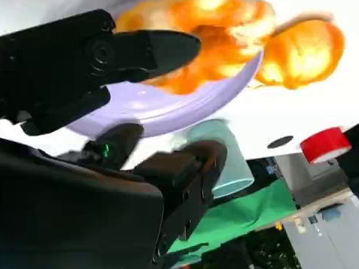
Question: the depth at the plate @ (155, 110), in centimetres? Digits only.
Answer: 31.7

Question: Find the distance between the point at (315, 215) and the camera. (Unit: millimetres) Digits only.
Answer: 2373

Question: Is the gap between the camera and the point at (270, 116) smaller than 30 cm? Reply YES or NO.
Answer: NO

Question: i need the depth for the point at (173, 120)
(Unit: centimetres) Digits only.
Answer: 33.0

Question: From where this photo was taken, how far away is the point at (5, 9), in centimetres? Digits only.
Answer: 17.6

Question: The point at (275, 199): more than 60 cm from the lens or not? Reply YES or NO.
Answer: YES

